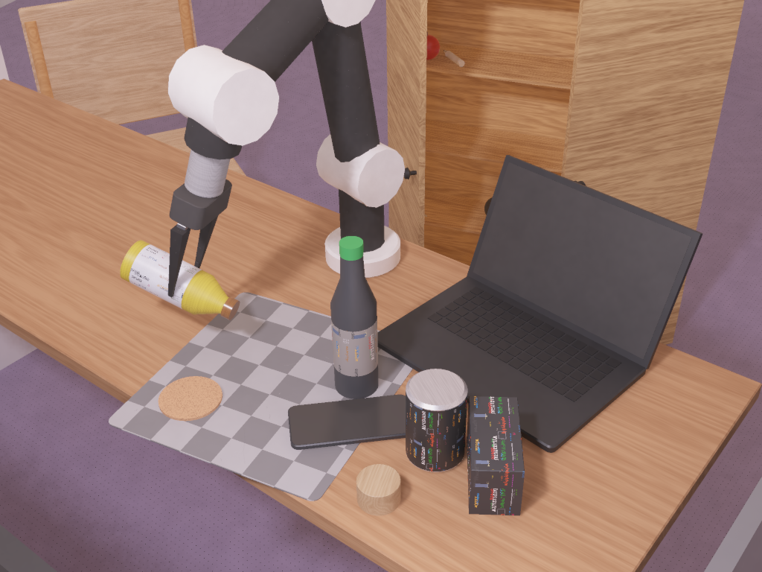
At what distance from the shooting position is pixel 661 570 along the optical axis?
6.315 ft

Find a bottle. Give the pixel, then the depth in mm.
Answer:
(189,284), 1285 mm

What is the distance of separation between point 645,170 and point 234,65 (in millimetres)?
1311

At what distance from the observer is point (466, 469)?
115.6 centimetres

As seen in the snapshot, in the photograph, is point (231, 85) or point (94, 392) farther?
point (94, 392)

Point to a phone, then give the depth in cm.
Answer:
(347, 421), 121.5 cm

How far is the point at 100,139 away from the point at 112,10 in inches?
23.04

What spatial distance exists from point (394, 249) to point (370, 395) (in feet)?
1.027

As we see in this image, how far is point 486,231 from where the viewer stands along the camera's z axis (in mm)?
1448

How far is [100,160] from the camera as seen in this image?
1845mm

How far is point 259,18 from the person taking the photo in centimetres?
116.5

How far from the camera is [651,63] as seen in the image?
6.537ft

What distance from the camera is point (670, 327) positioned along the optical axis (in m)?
2.485

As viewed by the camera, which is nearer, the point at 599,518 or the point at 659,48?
the point at 599,518

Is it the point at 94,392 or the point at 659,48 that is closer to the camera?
the point at 659,48

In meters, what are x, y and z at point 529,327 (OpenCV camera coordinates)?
(0.216, 0.060, 1.364)

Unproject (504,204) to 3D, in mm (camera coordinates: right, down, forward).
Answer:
(188, -124, 1423)

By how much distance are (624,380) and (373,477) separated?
1.269 feet

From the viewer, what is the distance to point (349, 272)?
116.1 centimetres
